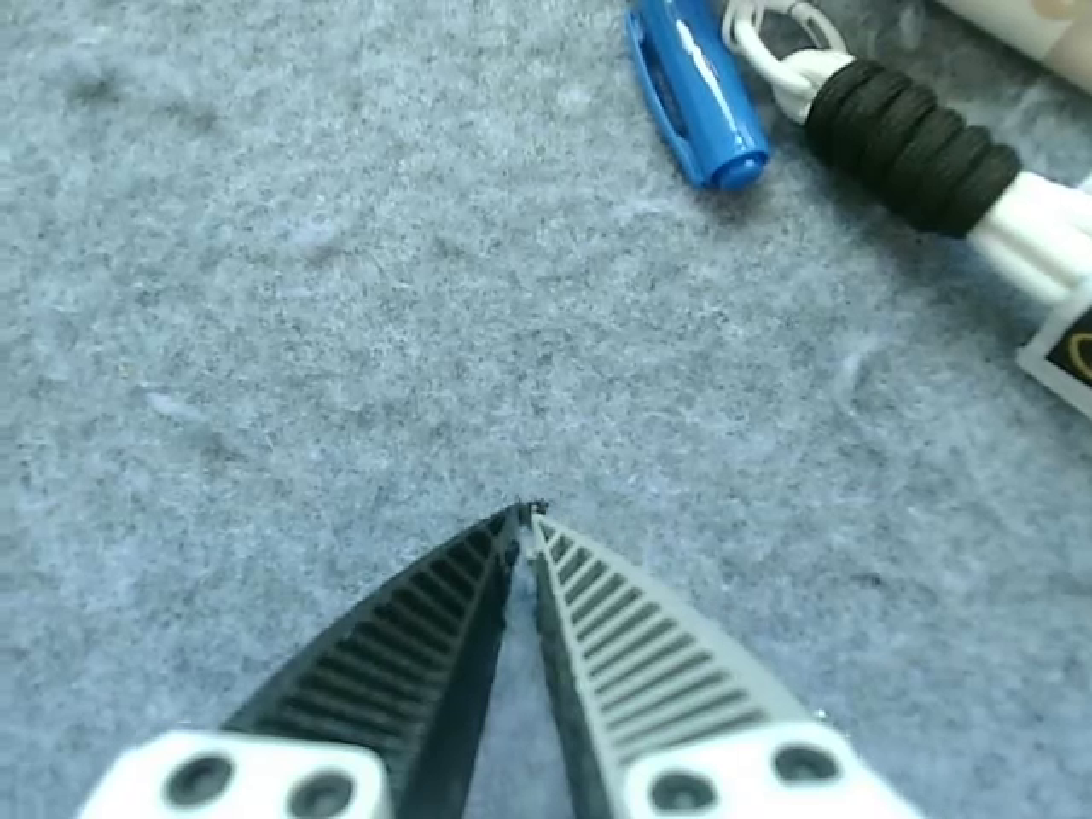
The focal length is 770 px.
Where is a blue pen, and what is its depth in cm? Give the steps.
Position in the image: (688, 75)
Opposite edges: (652, 110), (737, 74)
Apparent span = √((737 − 652)² + (110 − 74)²) = 92 px
Physical span ≈ 1.6 cm
Distance = focal length × physical span / apparent span = 770 × 1.6 / 92 = 13.4 cm
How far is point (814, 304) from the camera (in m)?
0.14
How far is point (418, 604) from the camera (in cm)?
10.7
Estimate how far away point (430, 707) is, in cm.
8.8
